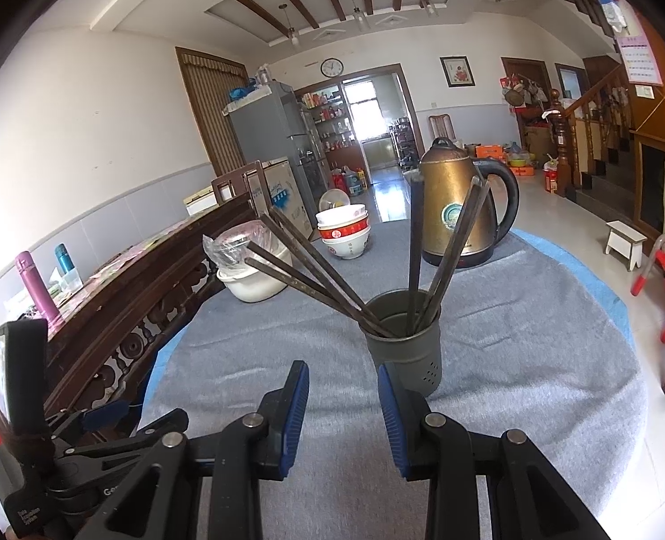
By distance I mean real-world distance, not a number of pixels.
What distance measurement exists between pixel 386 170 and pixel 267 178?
124.95 inches

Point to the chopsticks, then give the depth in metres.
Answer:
(417, 248), 0.160 metres

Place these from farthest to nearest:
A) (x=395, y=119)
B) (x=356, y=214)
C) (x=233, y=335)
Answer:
(x=395, y=119) > (x=356, y=214) > (x=233, y=335)

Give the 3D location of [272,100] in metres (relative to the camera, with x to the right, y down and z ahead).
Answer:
(-0.644, -1.816, 2.474)

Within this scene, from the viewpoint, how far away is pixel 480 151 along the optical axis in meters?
3.47

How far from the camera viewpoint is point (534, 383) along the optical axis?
0.711ft

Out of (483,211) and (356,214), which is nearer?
(483,211)

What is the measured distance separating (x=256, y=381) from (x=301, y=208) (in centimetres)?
248.3

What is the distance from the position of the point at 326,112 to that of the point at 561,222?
12.502 feet

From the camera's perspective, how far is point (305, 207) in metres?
2.85

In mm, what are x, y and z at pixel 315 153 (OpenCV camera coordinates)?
(-234, -1606, 3529)

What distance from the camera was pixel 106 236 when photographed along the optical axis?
1206 mm

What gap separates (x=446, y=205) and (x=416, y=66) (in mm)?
4544

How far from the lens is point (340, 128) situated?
13.722 feet

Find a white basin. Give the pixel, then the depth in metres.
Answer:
(253, 279), 0.544 metres

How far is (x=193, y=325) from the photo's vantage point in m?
0.57

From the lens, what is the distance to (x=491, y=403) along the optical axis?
0.22 metres

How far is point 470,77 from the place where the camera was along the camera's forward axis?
329.5 cm

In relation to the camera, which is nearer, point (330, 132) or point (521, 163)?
point (521, 163)
